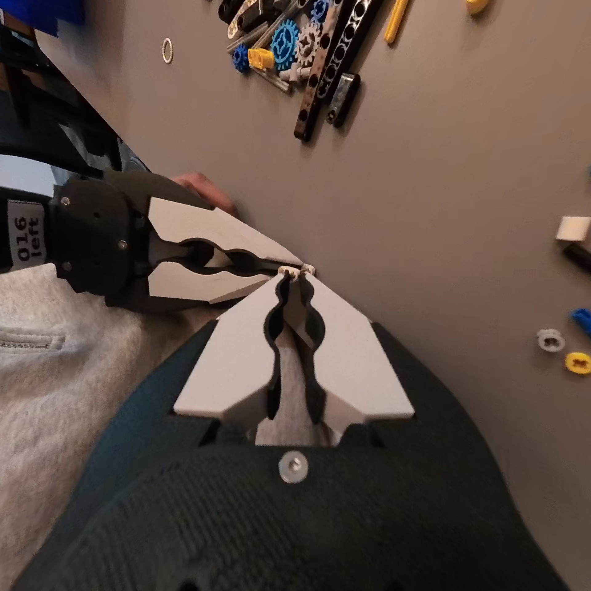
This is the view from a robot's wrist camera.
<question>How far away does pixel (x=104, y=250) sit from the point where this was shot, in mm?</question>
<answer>157 millimetres</answer>
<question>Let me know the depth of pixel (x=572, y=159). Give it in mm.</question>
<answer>89 millimetres</answer>
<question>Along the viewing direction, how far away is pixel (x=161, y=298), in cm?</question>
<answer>16.7 centimetres</answer>
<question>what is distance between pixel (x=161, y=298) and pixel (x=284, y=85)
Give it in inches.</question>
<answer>6.1 inches</answer>
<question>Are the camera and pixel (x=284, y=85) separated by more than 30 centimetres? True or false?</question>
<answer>false</answer>
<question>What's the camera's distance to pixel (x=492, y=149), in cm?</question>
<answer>10.2 centimetres</answer>
